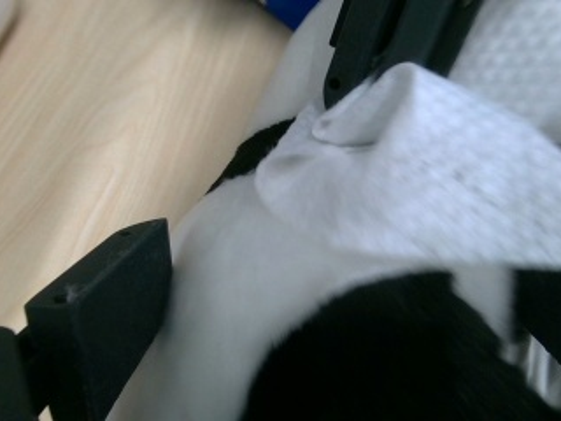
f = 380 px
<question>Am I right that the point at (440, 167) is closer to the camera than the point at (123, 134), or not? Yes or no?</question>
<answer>yes</answer>
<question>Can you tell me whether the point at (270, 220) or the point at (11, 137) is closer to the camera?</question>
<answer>the point at (270, 220)</answer>
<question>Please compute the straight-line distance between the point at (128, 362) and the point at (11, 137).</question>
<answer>22.2cm</answer>
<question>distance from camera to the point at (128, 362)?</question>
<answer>7.6cm</answer>
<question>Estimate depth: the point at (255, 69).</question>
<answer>26.4cm</answer>
